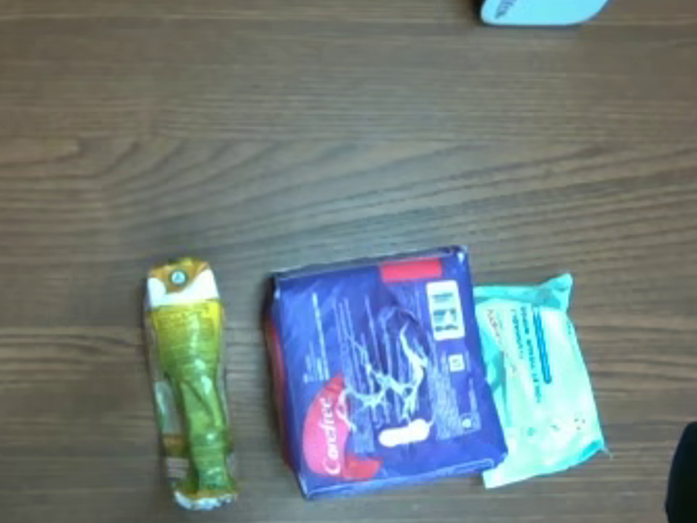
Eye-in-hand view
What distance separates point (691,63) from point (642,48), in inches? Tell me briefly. Taking depth into account, point (691,63) and point (642,48) are 1.6 in apart.
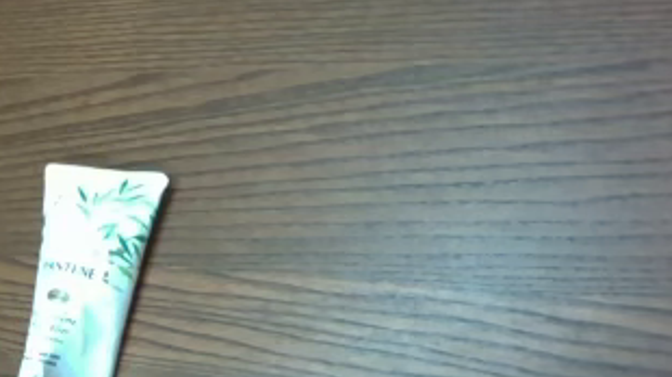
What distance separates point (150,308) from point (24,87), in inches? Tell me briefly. Taking depth into account, point (150,308) and point (24,87) are 7.0 in apart.
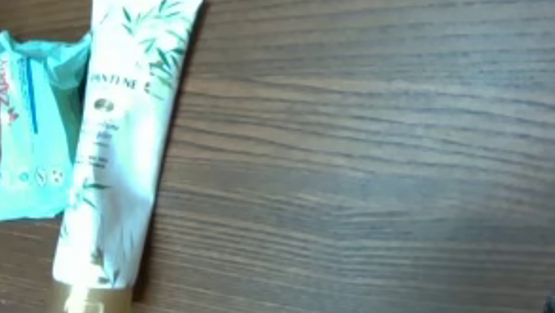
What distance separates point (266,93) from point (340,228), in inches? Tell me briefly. Taking depth into account, point (266,93) and point (340,228) are 3.6 in apart.
